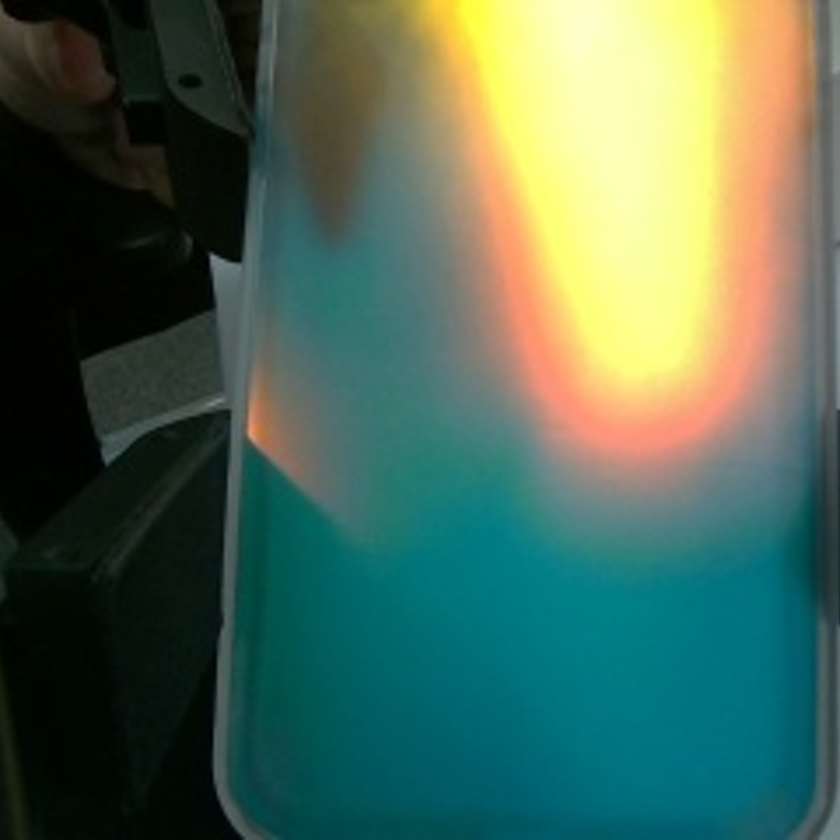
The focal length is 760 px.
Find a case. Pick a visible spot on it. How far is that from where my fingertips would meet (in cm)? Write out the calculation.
Where the fingertips would meet: at (517, 463), depth ≈ 11.2 cm
Case: at (530, 526), depth ≈ 8.2 cm
Ahead = object depth − fingertip depth = 8.2 − 11.2 = -3.0 cm
Right of the fingertips ≈ -0.1 cm
Down from the fingertips ≈ 0.5 cm
Straight-line distance = √(ahead² + right² + down²) = √((-3.0)² + (-0.1)² + 0.5²) = 3.0 cm
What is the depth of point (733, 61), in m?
0.09
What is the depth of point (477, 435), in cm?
8.3
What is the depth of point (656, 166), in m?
0.09
